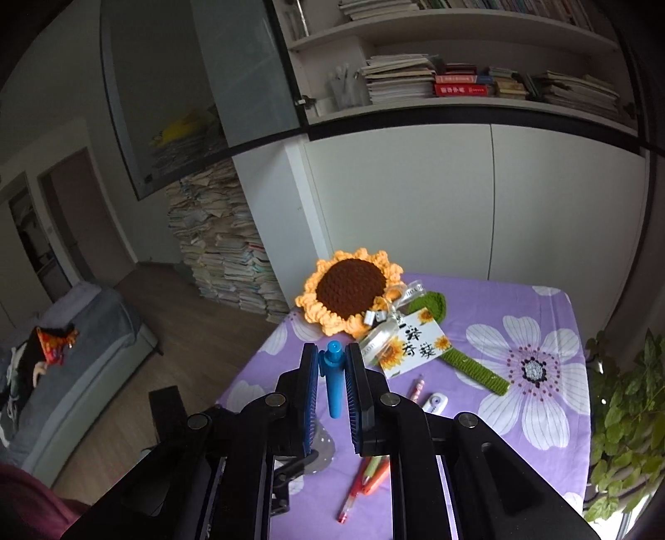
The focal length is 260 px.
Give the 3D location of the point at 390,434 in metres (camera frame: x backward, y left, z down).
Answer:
(-0.068, -0.019, 0.046)

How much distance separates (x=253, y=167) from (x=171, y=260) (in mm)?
2238

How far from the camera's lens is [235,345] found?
1.272m

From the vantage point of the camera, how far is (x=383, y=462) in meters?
0.254

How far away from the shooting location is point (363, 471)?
25.6cm

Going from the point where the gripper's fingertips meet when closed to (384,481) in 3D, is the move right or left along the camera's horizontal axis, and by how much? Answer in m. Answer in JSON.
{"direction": "right", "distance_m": 0.065}

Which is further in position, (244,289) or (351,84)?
(244,289)

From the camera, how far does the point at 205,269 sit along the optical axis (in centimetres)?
149.4

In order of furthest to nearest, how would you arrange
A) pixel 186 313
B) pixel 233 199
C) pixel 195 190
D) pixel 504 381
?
pixel 186 313 > pixel 195 190 > pixel 233 199 > pixel 504 381

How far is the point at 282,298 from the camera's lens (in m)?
1.227

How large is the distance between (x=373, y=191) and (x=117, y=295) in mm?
1489

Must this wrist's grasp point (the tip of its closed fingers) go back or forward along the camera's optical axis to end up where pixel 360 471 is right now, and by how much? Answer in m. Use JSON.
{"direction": "forward", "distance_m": 0.128}

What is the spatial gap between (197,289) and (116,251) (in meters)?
2.290

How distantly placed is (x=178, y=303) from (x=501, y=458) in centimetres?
214.8

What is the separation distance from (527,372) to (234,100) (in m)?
0.801

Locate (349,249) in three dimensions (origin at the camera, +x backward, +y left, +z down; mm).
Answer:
(-864, -66, -118)

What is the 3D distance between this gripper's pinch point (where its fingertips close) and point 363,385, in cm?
4.4

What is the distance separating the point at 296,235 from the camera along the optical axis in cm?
84.1

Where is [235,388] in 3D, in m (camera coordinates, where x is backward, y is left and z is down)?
(-0.407, 0.168, 0.184)

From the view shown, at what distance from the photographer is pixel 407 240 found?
0.743 meters

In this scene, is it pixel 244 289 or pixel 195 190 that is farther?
pixel 244 289

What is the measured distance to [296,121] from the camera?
636mm

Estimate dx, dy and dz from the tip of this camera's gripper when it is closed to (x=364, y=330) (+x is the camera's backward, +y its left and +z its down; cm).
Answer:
(-30.1, -5.7, 4.3)

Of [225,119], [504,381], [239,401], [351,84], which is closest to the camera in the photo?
[504,381]

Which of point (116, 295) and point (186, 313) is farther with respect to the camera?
point (186, 313)

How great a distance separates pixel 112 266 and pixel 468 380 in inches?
162.19

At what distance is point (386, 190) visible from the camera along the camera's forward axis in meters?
0.673
